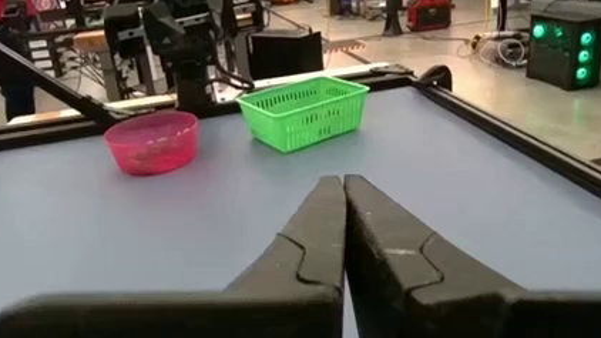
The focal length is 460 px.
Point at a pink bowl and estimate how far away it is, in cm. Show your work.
Location: (141, 150)
Opposite edges: (111, 153), (197, 134)
Apparent span = √((197 - 111)² + (153 - 134)²) = 88 px
True span ≈ 10.4 cm
Depth = focal length × true span / apparent span = 460 × 10.4 / 88 = 54.4 cm
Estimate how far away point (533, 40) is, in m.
3.291
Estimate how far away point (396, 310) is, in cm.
6.6
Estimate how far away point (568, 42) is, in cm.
296.4
